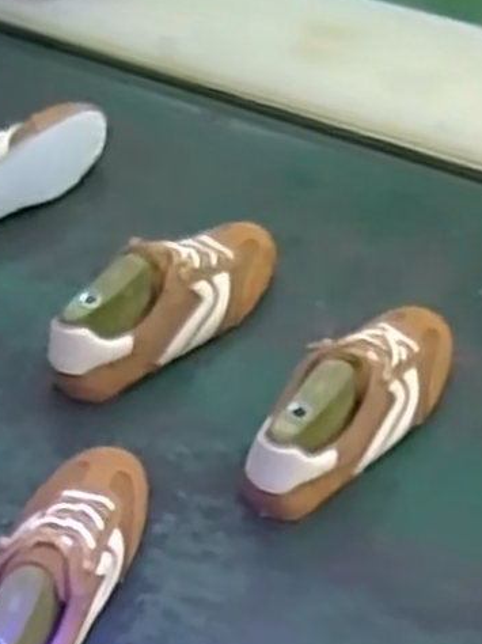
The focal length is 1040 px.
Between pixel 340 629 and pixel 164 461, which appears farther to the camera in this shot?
pixel 164 461

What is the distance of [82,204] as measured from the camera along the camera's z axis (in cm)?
108.6

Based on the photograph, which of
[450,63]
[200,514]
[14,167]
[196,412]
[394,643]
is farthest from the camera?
[450,63]

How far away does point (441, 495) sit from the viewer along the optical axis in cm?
83.6

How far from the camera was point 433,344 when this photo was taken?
0.90 meters

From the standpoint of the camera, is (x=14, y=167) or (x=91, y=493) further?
(x=14, y=167)

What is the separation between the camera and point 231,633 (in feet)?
2.34

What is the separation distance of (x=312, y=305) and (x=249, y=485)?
0.23 meters

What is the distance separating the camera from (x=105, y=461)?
0.77 meters

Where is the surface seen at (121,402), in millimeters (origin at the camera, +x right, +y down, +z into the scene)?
(-101, 68, 875)

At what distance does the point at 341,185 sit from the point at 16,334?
411mm

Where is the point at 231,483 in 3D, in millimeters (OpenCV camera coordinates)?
(-7, 127, 819)

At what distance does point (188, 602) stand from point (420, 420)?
0.881 feet

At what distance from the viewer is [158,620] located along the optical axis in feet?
2.37

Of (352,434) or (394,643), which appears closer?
(394,643)

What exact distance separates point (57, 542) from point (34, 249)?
1.418ft

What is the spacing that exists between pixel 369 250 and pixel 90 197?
29.1cm

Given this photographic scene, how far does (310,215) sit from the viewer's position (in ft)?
3.61

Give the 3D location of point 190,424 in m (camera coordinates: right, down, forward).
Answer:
(-0.042, 0.085, 0.861)

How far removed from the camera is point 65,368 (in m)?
0.84

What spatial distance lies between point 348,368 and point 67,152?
421mm

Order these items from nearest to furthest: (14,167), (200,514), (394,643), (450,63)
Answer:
(394,643)
(200,514)
(14,167)
(450,63)

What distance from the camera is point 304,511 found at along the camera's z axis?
31.11 inches
